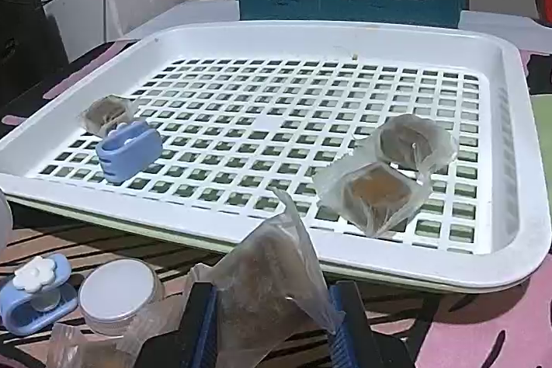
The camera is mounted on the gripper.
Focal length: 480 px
When adding a border on one side to centre the blue clip at pixel <130, 148>, which side gets the border, right or left?
Left.
To bring the blue clip at pixel <130, 148> to the middle of the view, should the viewport pan left or right?
Left.
